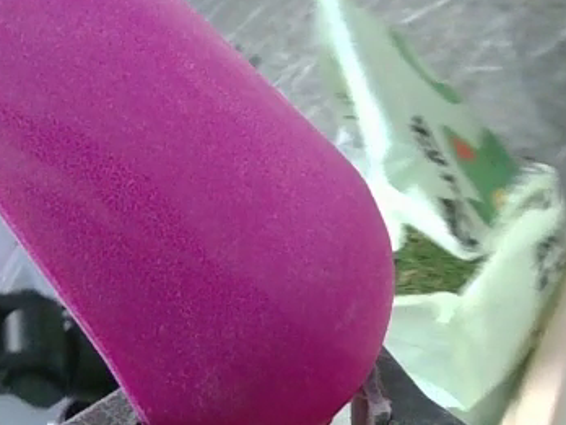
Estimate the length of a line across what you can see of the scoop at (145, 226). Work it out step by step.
True size ≈ 4.1 cm
Edges: (55, 287), (304, 121)
Apparent size = √((304 - 55)² + (287 - 121)²) = 299 px
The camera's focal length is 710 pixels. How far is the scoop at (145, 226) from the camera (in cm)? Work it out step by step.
Depth = focal length × true size / apparent size = 710 × 4.1 / 299 = 9.7 cm
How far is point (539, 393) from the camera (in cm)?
31.1
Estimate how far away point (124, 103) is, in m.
0.087
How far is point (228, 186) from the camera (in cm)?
9.3
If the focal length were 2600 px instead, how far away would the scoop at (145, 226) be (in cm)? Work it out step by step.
Depth = focal length × true size / apparent size = 2600 × 4.1 / 299 = 35.7 cm
